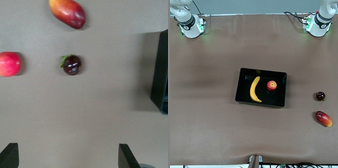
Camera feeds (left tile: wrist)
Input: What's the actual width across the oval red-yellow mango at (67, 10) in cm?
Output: 6.3 centimeters
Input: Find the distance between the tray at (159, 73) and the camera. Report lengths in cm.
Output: 50.6 centimeters
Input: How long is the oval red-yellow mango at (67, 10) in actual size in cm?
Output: 11.8 centimeters
